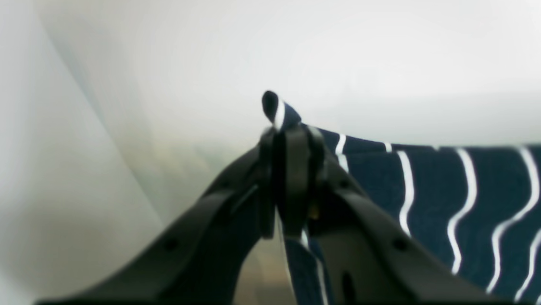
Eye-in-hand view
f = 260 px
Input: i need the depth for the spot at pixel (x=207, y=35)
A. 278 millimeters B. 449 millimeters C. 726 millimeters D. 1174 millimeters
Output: A.
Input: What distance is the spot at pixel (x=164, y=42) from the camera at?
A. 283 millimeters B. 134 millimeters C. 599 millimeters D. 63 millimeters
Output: A.
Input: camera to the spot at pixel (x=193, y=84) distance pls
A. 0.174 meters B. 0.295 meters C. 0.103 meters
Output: B.
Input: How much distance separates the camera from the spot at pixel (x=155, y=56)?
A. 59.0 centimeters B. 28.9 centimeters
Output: B.
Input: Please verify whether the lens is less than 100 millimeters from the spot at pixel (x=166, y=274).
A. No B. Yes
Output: B.
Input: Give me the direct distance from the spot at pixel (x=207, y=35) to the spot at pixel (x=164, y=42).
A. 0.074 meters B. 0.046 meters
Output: B.
